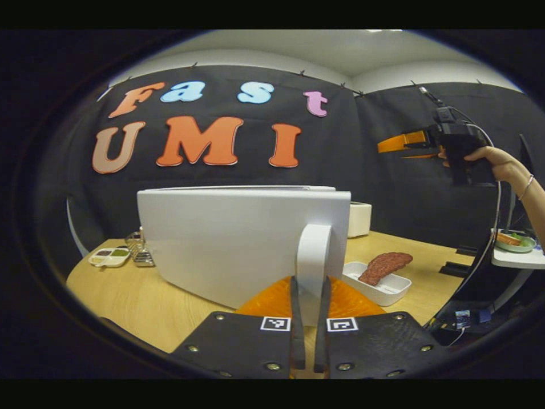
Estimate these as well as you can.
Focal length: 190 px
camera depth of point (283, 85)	86 centimeters
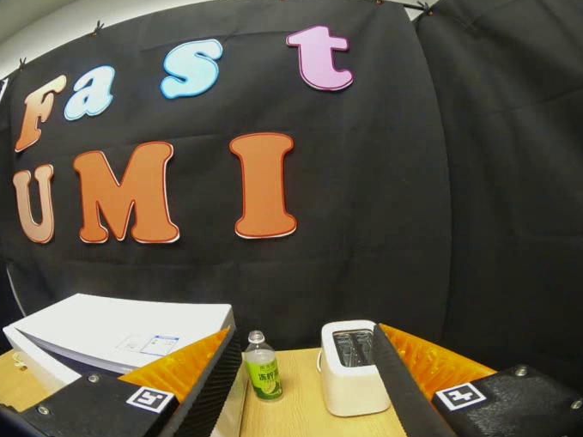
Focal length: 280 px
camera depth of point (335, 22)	69 centimeters
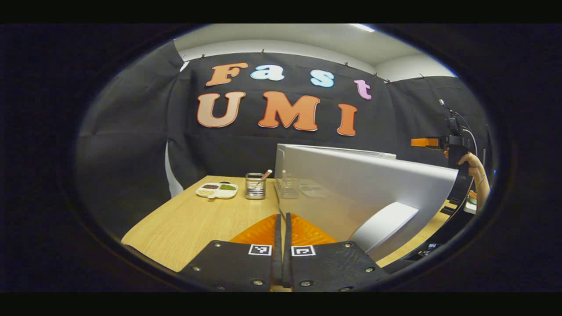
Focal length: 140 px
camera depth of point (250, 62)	76 centimeters
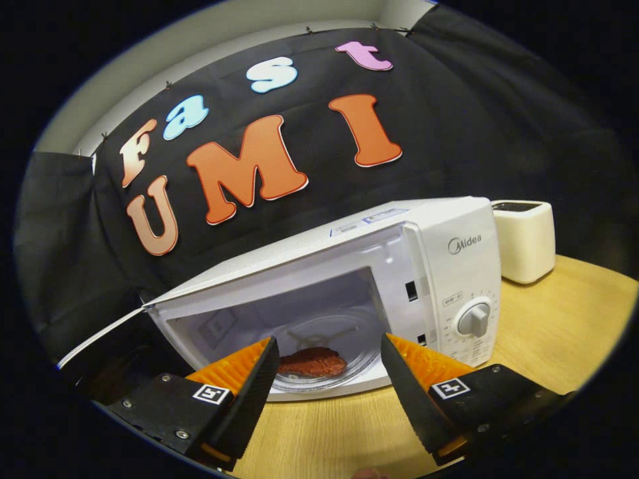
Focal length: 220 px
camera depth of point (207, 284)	19 centimeters
